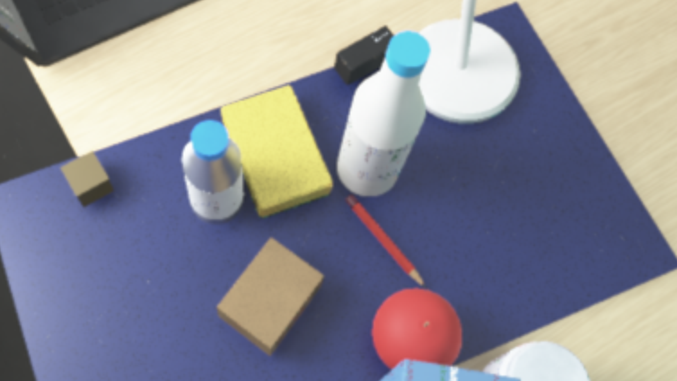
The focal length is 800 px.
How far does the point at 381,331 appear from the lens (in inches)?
27.20

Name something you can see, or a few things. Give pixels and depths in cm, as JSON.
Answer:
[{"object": "block", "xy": [87, 178], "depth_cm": 72.9}, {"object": "bottle", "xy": [385, 117], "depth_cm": 64.1}]

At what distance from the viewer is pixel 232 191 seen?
0.697 meters

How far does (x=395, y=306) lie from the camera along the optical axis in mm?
692

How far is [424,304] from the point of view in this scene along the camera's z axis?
688 millimetres

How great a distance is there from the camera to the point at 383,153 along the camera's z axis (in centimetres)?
68.7

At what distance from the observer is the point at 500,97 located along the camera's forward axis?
81.8 cm
